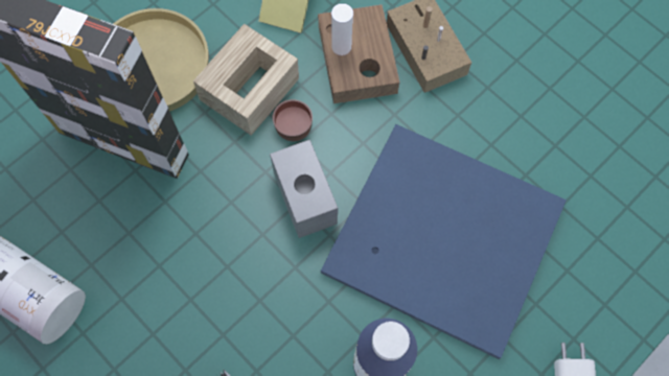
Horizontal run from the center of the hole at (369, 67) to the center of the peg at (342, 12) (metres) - 0.042 m
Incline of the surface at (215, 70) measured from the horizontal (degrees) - 0°
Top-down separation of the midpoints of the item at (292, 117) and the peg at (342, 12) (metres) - 0.101 m
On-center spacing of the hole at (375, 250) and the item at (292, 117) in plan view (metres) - 0.175 m
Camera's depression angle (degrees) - 70°
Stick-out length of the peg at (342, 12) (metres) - 0.069 m
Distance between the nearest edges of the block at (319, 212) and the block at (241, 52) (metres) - 0.052 m
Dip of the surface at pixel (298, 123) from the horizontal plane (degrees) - 0°
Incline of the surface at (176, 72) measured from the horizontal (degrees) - 0°
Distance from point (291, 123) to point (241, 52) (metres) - 0.095 m
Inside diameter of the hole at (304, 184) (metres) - 0.022 m
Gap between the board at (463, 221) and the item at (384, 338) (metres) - 0.031 m
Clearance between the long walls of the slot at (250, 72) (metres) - 0.030 m
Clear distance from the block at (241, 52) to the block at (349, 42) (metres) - 0.033 m
